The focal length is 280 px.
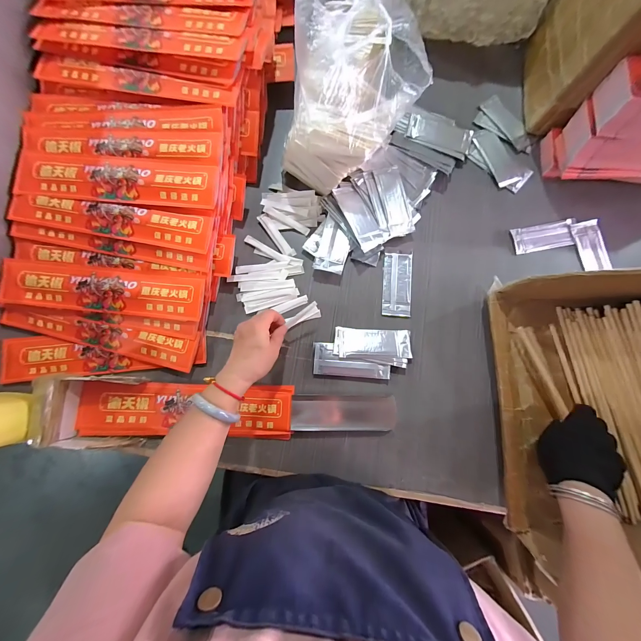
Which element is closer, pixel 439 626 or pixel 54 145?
pixel 439 626

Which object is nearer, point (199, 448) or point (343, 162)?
point (199, 448)

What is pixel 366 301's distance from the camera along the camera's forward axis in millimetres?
485

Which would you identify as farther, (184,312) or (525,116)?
(525,116)

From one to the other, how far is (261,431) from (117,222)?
406 mm

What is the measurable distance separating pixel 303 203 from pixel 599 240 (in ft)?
1.751

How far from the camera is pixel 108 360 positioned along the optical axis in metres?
0.466

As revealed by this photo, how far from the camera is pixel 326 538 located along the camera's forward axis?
0.250 m

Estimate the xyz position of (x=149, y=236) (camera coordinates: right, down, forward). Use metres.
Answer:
(-0.271, -0.133, 0.441)

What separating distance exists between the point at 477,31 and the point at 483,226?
404mm

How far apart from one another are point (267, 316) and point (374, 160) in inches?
13.49

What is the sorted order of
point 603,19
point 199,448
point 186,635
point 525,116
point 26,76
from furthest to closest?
1. point 525,116
2. point 26,76
3. point 603,19
4. point 199,448
5. point 186,635

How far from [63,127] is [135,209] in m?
0.188

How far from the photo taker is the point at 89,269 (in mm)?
454

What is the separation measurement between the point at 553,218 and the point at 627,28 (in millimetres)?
244

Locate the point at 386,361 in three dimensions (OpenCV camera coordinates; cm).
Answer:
(10.8, 6.8, 45.7)

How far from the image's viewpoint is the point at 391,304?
0.482 meters

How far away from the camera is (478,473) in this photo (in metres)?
0.443

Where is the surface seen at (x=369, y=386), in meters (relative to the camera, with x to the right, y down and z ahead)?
(0.082, 0.110, 0.463)

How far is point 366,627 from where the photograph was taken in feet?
0.609

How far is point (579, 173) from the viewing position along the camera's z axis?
0.481m

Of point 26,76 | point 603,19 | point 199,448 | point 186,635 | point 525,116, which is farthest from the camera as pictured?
point 525,116

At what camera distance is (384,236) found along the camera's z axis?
1.560ft
